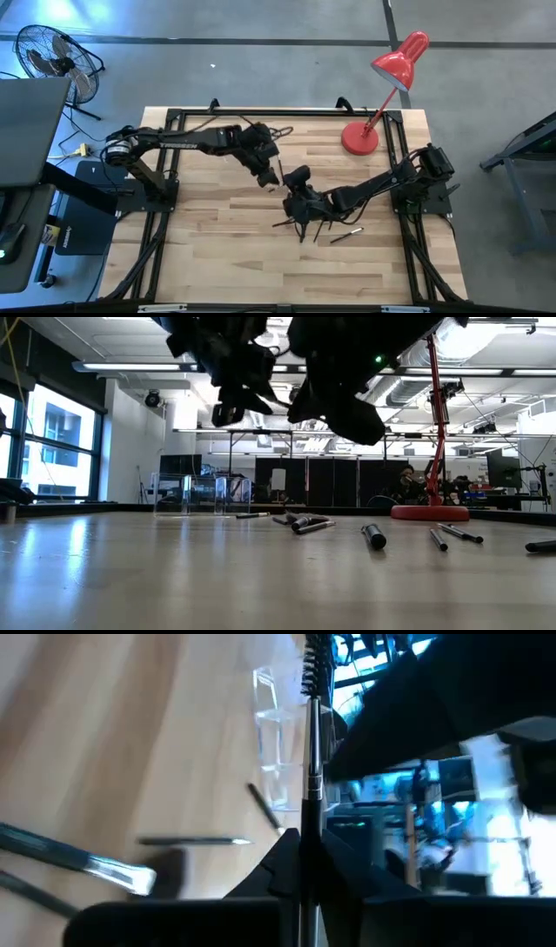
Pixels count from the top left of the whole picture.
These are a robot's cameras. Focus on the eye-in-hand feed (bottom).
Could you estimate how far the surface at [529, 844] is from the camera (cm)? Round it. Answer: Roughly 249 cm from the viewpoint.
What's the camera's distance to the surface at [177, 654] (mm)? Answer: Approximately 245 mm.
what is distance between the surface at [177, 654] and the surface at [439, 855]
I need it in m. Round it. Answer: Around 2.93 m.
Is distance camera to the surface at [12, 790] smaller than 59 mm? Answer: nope
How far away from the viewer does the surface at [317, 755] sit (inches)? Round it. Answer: 4 in from the camera.
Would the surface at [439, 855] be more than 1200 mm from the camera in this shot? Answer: yep
